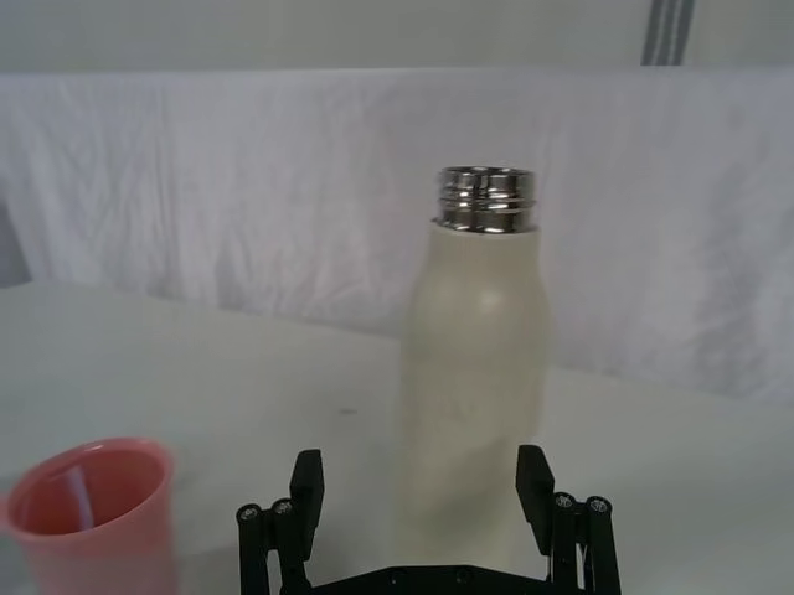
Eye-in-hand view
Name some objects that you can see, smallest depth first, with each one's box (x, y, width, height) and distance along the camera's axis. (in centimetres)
cream metal bottle: [396, 167, 154, 402], 18.8 cm
pink plastic cup: [0, 438, 177, 157], 25.1 cm
white cloth: [0, 69, 794, 333], 49.7 cm

